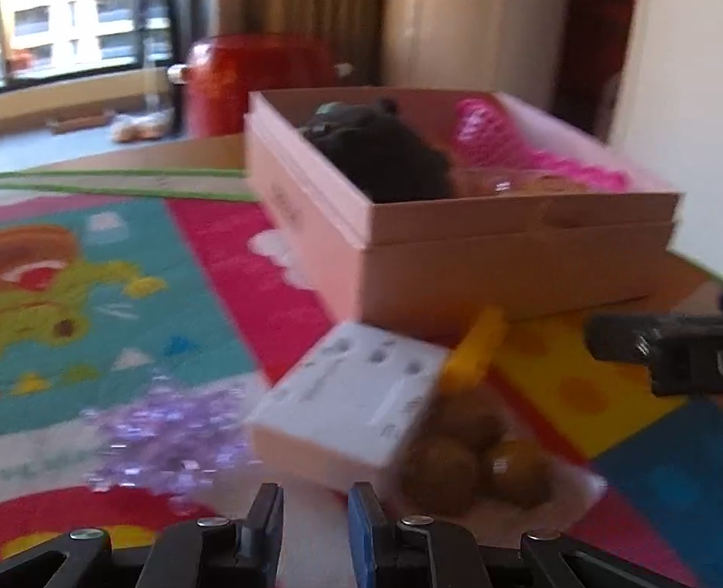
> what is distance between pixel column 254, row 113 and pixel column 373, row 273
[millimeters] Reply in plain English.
Somewhere around 182 millimeters.
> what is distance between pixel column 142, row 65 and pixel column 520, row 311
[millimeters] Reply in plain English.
Somewhere around 2623 millimeters.
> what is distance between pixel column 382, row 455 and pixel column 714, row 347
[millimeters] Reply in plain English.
Somewhere around 102 millimeters.
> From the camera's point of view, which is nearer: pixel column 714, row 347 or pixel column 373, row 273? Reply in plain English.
Pixel column 714, row 347.
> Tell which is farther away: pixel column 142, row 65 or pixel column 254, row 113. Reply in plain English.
Probably pixel column 142, row 65.
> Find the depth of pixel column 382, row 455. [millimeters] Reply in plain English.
Somewhere near 168 millimeters.
